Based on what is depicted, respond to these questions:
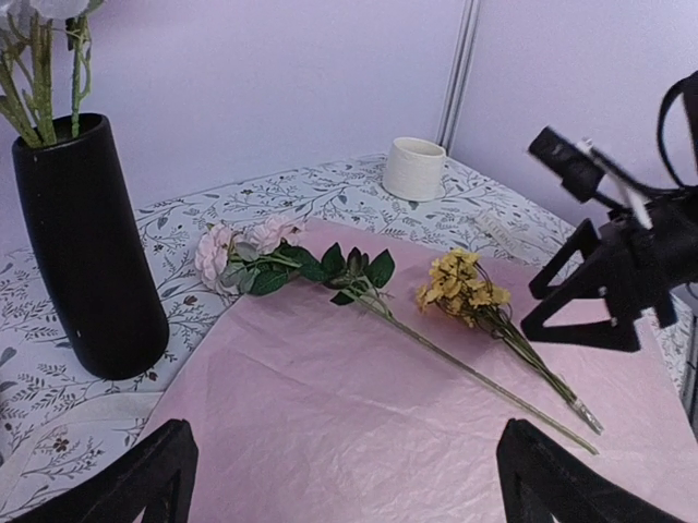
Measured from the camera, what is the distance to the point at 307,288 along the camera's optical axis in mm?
410

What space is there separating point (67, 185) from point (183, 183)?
0.37 m

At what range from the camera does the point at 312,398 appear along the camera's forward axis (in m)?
0.30

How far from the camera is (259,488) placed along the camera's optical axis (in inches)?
8.98

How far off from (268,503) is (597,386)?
0.35 meters

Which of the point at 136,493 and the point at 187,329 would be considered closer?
the point at 136,493

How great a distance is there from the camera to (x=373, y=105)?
69.8 cm

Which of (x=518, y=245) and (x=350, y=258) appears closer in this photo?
(x=350, y=258)

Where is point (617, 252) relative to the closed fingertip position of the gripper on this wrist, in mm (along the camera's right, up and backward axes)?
(155, 54, -80)

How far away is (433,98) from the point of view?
2.620 ft

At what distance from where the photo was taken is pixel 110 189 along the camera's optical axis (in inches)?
8.26

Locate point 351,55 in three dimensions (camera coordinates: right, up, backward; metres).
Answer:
(0.011, 0.361, -0.598)

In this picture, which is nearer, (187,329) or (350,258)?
(187,329)

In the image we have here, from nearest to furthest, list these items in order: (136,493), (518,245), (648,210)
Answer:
(136,493), (648,210), (518,245)

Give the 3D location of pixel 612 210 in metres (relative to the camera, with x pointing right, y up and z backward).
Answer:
(0.210, 0.036, -0.240)

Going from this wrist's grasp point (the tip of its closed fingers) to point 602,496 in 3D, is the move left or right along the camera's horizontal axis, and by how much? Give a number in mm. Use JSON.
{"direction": "right", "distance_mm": 50}

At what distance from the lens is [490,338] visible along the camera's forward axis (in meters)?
0.38

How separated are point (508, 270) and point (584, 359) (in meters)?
0.17

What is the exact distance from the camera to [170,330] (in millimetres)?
337

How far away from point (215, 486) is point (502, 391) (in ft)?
0.86

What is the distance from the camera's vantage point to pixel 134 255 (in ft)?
0.82

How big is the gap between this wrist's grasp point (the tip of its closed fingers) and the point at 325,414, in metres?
0.21

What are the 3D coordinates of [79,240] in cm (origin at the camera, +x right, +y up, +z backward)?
(-17.4, 1.1, -20.0)

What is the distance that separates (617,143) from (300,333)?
2.244 feet

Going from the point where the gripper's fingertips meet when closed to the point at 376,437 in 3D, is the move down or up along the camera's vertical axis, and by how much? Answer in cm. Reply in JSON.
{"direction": "down", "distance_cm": 9.4}

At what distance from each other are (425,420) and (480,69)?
30.70 inches

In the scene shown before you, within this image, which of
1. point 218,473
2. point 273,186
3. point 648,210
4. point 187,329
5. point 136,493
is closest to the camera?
point 136,493
